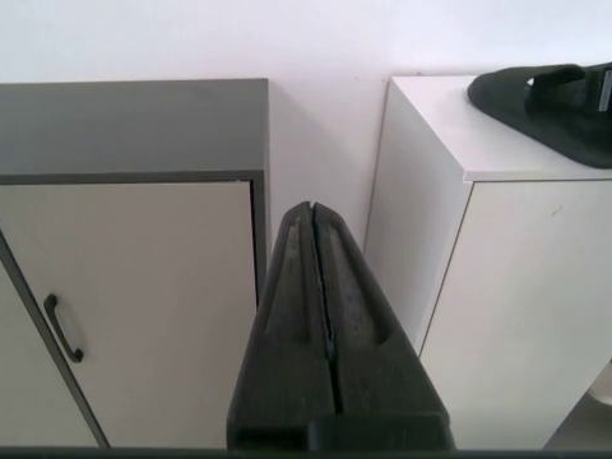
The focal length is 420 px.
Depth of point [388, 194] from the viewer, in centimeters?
It's 59.1 centimeters away.
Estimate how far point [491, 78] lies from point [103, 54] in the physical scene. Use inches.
Best guess: 18.4 inches.
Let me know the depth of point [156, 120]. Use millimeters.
It's roughly 437 millimeters from the lens.
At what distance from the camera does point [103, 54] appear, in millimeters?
The camera is 532 millimeters from point [103, 54].
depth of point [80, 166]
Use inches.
Approximately 13.9 inches.
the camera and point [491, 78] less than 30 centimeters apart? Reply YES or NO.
NO.
